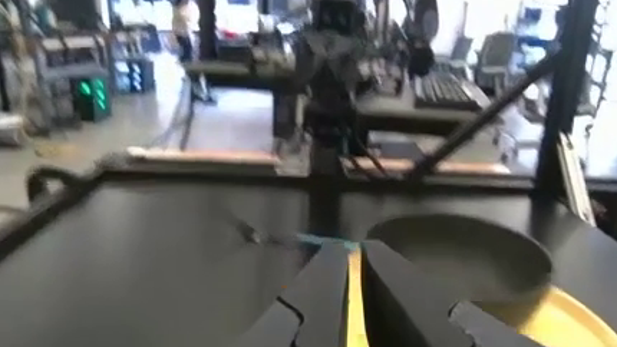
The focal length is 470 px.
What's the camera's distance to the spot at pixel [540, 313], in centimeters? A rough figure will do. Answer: Around 40 cm
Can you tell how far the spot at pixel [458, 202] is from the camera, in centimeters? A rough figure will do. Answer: Around 69 cm
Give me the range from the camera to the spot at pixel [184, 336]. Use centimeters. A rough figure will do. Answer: Around 38 cm
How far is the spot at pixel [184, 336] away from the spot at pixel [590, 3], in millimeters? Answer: Around 689 mm
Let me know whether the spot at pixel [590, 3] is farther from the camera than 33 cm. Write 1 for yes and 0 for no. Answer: 1
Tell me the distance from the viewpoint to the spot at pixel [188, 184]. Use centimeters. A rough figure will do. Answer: Around 73 cm
